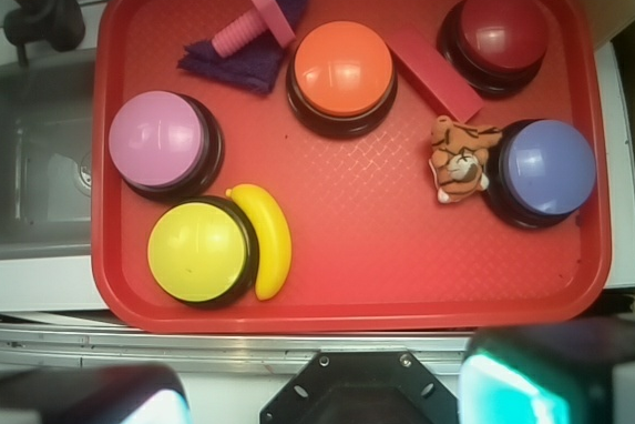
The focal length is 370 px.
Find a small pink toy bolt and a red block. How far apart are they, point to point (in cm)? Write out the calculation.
Small pink toy bolt: pixel (251, 23), depth ≈ 26.0 cm
Red block: pixel (436, 76), depth ≈ 28.0 cm
Gap in the image plane ≈ 14.4 cm
Depth gap = 28.0 − 26.0 = 2.0 cm
Distance = √(gap in the image plane² + depth gap²) = √(14.4² + 2.0²) = 14.5 cm
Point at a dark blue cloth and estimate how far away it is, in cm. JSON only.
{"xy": [242, 57], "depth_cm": 28.0}
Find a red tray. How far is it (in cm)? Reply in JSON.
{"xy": [360, 283], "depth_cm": 28.9}
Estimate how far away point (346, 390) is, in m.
0.25
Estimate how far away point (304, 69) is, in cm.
25.8
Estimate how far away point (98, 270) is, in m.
0.28
